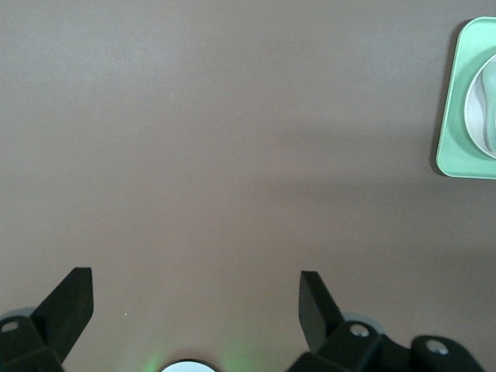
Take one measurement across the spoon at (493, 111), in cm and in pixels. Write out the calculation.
Actual size ≈ 14.9 cm
Endpoints: (493, 62), (493, 151)
Size in the image = 151 − 62 = 89 px
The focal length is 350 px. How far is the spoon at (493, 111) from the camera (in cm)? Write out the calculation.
Distance from the camera = focal length × actual size ÷ size in the image = 350 × 14.9 ÷ 89 = 58.6 cm
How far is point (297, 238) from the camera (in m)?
0.65
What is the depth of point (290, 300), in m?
0.67
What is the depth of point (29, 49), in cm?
58.6
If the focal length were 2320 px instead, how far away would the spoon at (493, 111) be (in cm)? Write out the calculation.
Distance from the camera = focal length × actual size ÷ size in the image = 2320 × 14.9 ÷ 89 = 388.4 cm
